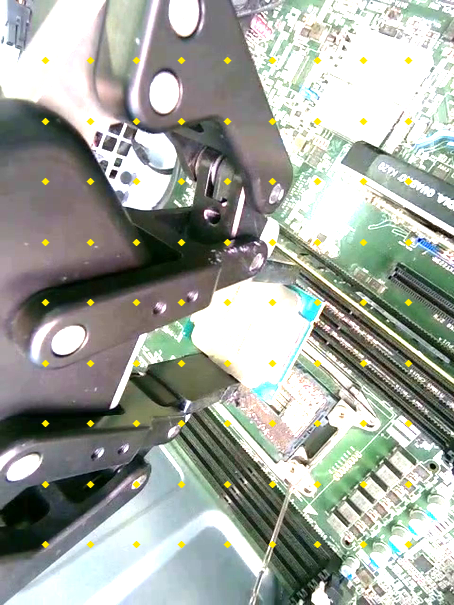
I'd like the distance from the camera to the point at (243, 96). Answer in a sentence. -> Seen from the camera, the point at (243, 96) lies at a depth of 75 mm.
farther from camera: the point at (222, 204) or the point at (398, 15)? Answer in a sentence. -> When the point at (222, 204) and the point at (398, 15) are compared by camera distance, the farther is the point at (398, 15).
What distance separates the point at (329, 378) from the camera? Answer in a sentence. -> The point at (329, 378) is at a depth of 200 mm.
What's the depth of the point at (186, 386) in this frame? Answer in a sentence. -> From the viewpoint of this photo, the point at (186, 386) is 132 mm away.
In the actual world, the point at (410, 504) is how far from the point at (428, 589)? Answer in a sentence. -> The actual distance between the point at (410, 504) and the point at (428, 589) is close to 39 mm.
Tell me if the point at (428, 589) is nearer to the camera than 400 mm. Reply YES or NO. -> YES
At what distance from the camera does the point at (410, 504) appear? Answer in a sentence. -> In camera coordinates, the point at (410, 504) has a depth of 179 mm.
